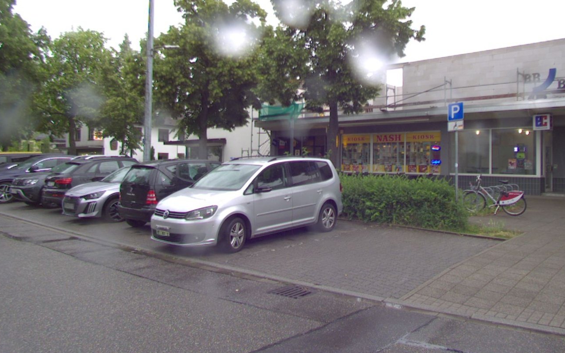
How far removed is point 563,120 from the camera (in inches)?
670

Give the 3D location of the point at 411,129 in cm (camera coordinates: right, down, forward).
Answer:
(654, -230, 2171)

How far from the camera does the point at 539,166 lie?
698 inches

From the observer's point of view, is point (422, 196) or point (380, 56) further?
point (380, 56)

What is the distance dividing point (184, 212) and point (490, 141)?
52.8 ft

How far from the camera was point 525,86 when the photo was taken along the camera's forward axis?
17582 millimetres

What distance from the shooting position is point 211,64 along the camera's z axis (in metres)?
22.3

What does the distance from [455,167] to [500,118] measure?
3.27m

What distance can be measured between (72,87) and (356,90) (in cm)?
2596

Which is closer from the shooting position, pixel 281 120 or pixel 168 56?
pixel 168 56

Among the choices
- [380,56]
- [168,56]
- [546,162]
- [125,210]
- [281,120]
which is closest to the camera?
[125,210]

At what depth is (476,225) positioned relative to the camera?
9.77 m

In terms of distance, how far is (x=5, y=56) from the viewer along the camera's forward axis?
27197 millimetres

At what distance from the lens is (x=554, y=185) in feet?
61.1

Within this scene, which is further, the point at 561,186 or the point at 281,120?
the point at 281,120

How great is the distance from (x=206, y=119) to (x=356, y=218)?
47.3 ft

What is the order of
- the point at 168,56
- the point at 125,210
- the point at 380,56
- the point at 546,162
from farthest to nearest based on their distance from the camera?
the point at 168,56 → the point at 546,162 → the point at 380,56 → the point at 125,210

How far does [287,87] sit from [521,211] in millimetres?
8704

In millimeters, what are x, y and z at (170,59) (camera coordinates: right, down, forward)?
(-5166, -5327, 20606)

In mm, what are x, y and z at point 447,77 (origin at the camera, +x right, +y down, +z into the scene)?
(7800, -4546, 19987)

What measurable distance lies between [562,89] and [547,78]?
3.65 ft

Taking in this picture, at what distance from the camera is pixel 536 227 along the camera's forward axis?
9.75 meters

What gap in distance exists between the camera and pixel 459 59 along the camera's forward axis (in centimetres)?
1957
